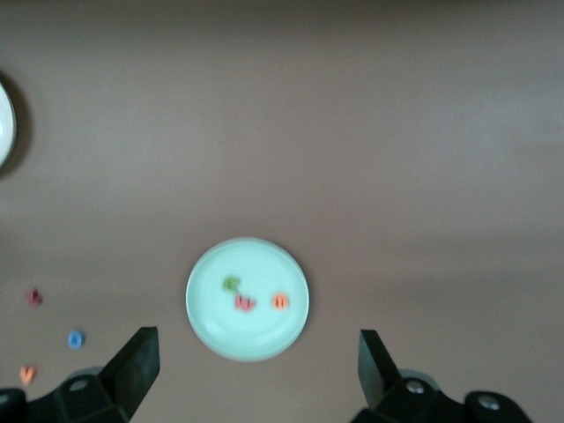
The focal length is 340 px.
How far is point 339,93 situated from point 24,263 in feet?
1.98

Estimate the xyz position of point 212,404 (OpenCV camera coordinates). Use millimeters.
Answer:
(-125, 336, 595)

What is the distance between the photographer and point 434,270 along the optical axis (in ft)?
1.81

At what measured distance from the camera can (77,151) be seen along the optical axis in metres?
0.56

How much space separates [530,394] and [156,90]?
0.79 m

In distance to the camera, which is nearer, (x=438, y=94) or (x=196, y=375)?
(x=438, y=94)

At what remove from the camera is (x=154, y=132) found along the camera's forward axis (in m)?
0.55

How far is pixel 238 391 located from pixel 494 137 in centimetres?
59.6

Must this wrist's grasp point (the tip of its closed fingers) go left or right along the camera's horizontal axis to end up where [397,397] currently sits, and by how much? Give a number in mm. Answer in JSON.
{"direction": "right", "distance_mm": 44}

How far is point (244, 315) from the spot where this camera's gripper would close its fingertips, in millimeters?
424

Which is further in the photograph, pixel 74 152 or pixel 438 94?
pixel 74 152

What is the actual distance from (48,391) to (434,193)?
752 millimetres

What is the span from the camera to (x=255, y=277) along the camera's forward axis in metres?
0.56

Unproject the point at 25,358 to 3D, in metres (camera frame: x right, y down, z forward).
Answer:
(-0.462, 0.259, 0.603)

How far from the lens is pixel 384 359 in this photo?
0.12m

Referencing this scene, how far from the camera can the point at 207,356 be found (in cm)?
58.6

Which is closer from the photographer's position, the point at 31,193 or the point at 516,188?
the point at 516,188

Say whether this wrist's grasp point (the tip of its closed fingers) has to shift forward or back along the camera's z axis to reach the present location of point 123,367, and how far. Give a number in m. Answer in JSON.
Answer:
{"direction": "back", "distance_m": 0.047}

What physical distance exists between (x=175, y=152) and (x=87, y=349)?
1.255 feet

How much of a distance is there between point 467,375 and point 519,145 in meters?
0.38

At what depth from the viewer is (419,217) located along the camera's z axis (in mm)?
544

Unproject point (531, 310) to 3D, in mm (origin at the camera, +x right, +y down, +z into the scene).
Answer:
(404, 159, 550)

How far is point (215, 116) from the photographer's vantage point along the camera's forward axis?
54.3cm

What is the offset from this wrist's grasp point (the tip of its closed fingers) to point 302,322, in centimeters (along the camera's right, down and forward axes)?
(4.1, 11.8, 38.6)

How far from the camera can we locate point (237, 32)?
0.53 metres
